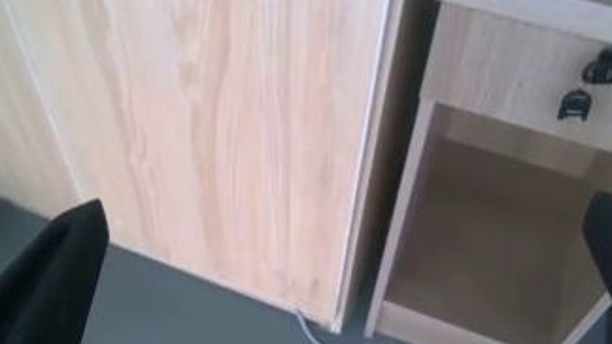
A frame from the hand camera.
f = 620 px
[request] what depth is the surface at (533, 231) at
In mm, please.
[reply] approximately 1037 mm
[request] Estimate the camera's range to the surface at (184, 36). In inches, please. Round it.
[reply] approximately 25 in
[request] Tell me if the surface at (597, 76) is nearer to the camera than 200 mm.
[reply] no
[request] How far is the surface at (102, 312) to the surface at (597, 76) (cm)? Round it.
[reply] approximately 82 cm
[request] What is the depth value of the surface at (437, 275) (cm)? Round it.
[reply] approximately 97 cm
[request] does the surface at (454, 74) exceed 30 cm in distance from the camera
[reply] yes
